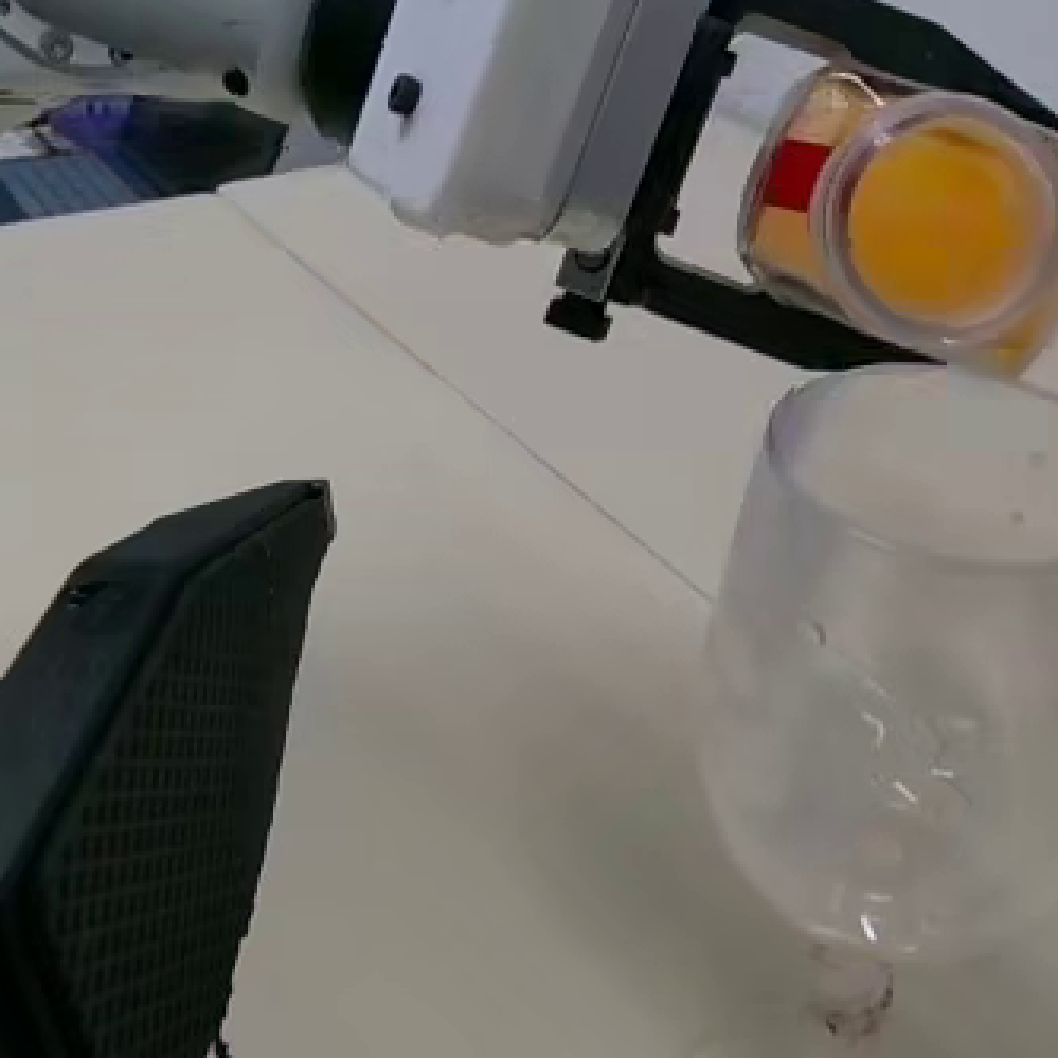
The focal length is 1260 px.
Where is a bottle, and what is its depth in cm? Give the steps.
Location: (929, 217)
Edges: (873, 332), (964, 98)
Size in pixels = √((964 - 873)² + (332 - 98)²) = 251 px
Physical size ≈ 3.7 cm
Distance from the camera = focal length × physical size / size in pixels = 1260 × 3.7 / 251 = 18.6 cm
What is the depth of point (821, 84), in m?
0.202
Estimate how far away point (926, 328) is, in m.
0.193
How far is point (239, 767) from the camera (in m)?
0.081
